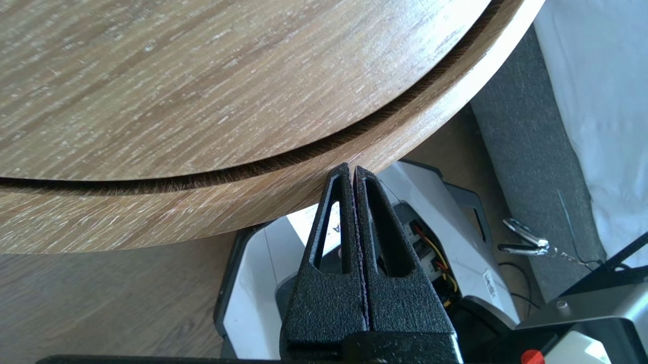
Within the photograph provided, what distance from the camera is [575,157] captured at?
588 mm

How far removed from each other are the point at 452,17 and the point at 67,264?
28.69 inches

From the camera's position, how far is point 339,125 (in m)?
0.14

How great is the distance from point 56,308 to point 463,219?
2.614 ft

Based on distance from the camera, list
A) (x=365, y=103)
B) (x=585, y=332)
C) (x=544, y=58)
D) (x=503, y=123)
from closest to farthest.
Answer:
(x=365, y=103) → (x=585, y=332) → (x=544, y=58) → (x=503, y=123)

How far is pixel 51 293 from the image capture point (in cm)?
60.1

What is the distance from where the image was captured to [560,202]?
68.6 cm

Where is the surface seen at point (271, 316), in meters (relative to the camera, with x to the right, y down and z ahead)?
(-0.077, 0.197, 0.504)

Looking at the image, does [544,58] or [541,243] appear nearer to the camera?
[541,243]

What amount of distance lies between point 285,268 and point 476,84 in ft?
1.34

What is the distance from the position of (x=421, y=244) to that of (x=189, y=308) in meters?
0.52

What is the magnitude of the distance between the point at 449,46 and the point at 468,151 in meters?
0.78

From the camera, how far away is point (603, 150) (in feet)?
1.75

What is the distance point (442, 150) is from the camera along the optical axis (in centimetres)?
82.3

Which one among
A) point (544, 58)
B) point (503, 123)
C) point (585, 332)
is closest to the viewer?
point (585, 332)

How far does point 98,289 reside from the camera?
63.2cm

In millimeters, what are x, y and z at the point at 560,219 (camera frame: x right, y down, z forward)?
(530, 69, 716)

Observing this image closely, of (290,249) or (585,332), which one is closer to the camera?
(585,332)

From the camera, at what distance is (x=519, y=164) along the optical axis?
2.337 ft

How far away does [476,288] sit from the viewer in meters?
0.71

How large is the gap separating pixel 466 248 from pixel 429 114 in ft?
1.93

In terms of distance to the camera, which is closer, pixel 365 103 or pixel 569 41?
pixel 365 103

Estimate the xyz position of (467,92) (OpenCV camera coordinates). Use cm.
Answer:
(6.6, -4.3, 14.6)
